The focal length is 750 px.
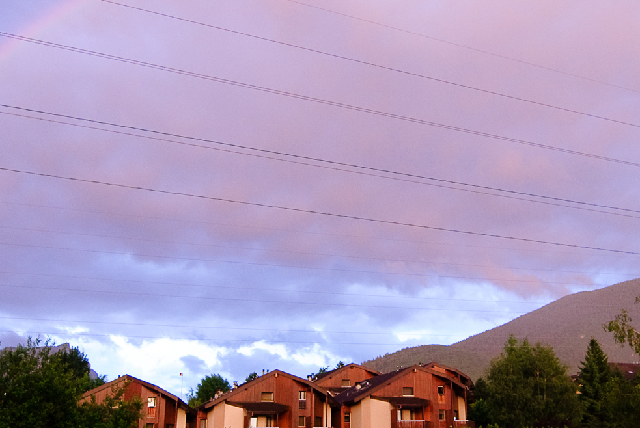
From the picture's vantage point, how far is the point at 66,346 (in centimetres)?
4750

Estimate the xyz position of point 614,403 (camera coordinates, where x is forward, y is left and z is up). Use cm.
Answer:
(3586, -1442, -931)

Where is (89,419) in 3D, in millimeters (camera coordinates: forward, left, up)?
(45471, 13152, -11924)

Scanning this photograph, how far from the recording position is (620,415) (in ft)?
117

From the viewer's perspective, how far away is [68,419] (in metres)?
44.9

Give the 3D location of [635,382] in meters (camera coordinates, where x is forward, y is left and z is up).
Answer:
(39.94, -17.28, -9.27)

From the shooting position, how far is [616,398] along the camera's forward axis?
118ft

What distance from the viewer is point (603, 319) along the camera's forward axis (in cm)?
5226

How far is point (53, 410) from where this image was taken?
147 feet

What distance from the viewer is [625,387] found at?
121ft

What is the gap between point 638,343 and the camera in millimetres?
42660

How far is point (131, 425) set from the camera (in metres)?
49.1
